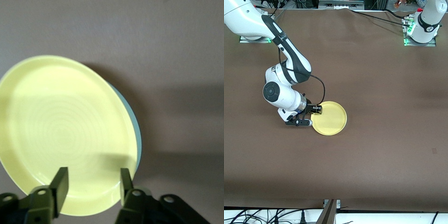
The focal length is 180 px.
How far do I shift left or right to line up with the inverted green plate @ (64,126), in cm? 4 cm to the left.
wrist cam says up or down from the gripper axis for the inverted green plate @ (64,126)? Up.
